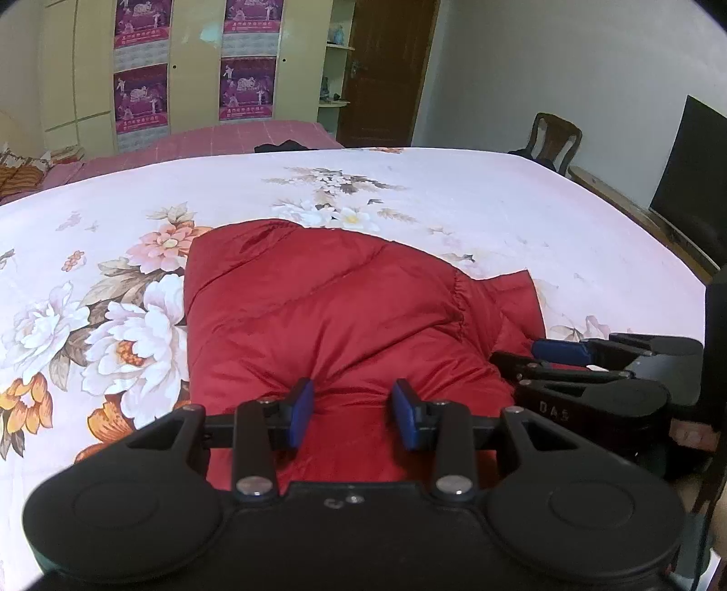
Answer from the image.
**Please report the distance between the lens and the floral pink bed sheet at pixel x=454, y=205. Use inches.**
Maybe 18.1in.

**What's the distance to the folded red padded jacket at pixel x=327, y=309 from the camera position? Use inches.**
Depth: 6.5in.

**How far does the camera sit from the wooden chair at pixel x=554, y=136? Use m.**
Approximately 1.738m.

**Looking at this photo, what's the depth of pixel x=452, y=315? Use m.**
Roughly 0.196m.

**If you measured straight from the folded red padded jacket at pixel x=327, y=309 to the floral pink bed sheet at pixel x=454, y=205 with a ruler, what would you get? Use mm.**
~364mm

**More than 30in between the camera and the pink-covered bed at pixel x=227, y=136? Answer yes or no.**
Yes.

